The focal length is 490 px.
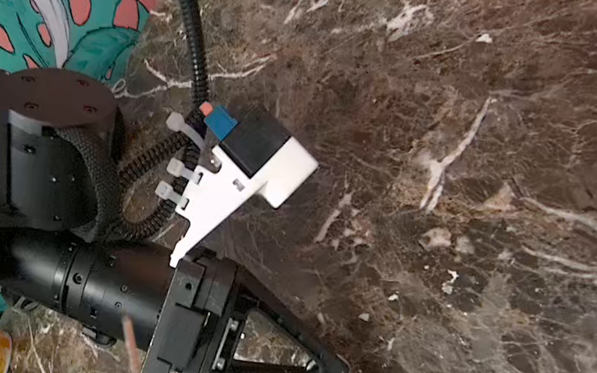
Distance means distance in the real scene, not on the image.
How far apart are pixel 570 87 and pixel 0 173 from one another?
0.295 m

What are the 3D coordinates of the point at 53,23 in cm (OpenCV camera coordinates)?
(-33.2, -21.0, 61.8)

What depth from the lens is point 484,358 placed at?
0.274 metres

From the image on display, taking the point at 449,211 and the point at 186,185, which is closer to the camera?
the point at 186,185

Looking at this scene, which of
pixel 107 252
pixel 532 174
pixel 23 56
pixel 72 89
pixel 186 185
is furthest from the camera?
pixel 23 56

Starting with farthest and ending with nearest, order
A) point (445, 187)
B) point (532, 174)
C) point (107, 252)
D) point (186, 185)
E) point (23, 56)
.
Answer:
point (23, 56) > point (445, 187) > point (532, 174) > point (186, 185) > point (107, 252)

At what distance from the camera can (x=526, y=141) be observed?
311 millimetres

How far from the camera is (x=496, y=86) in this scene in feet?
1.093

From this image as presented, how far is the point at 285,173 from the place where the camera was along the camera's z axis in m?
0.267

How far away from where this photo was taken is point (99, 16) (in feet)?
2.174

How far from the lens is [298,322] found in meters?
0.268

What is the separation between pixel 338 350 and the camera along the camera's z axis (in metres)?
0.315

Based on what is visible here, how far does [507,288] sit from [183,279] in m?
0.165

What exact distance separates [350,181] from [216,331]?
156 millimetres

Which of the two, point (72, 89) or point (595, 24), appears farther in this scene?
point (595, 24)

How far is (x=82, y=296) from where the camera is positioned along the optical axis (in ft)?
0.777

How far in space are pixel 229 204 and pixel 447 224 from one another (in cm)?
13.0

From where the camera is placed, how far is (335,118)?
393 millimetres

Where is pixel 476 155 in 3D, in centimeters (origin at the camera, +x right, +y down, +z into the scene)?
(9.5, -1.5, 32.2)

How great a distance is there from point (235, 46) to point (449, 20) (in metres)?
0.211

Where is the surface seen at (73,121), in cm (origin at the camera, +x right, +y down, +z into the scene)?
(-10.0, -2.8, 20.2)

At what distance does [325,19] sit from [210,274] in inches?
10.98

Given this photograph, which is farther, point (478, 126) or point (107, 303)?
point (478, 126)
